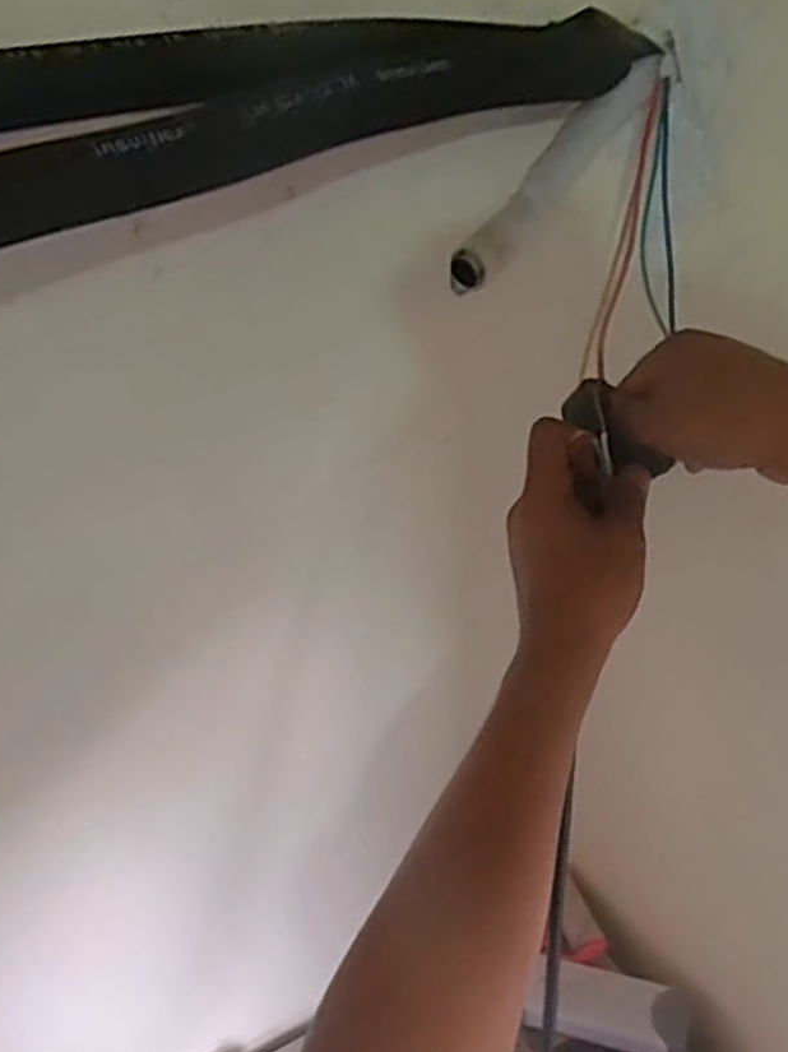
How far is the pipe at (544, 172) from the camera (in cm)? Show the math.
Edge pixels: (659, 52), (450, 285)
Real size: about 21.3 cm
Size in the image = sqrt((659 - 450)^2 + (285 - 52)^2) = 313 px
Focal length: about 830 px
Distance from the camera = focal length * real size / size in the image = 830 * 21.3 / 313 = 56.5 cm
